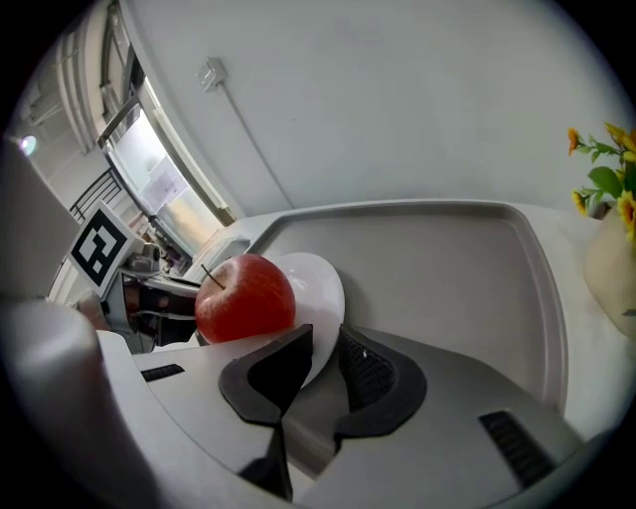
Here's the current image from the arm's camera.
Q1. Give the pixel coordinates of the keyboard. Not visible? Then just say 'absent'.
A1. absent

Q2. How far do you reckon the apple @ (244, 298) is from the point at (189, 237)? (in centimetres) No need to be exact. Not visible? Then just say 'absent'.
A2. 342 cm.

